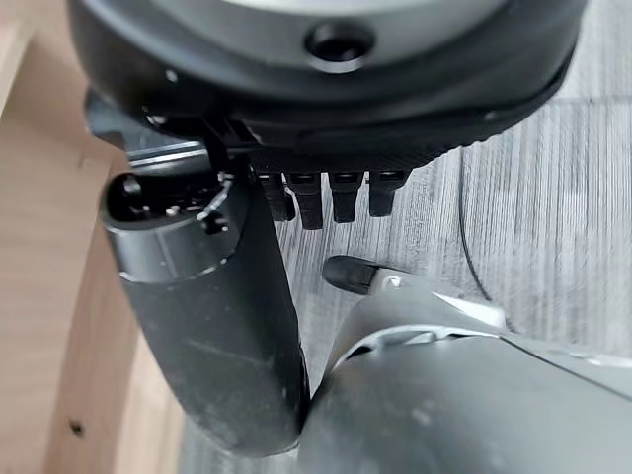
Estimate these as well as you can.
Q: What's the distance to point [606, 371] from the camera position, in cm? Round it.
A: 14 cm
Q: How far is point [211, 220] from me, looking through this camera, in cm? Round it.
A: 6 cm
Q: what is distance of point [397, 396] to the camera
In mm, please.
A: 91 mm
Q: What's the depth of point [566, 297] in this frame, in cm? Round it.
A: 52 cm
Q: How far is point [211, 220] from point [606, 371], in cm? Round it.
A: 19 cm
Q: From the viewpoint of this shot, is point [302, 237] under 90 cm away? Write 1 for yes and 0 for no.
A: 1
